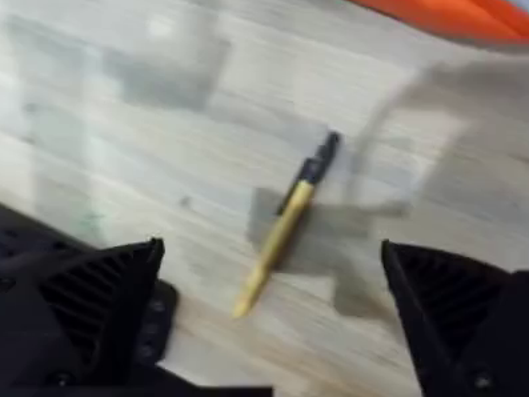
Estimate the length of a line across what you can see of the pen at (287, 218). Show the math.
Physical span ≈ 14.7 cm
Opposite edges: (235, 317), (334, 131)
Span in the image = √((334 − 235)² + (317 − 131)²) = 211 px
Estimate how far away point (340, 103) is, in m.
0.299
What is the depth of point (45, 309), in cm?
12.5
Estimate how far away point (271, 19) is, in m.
0.306
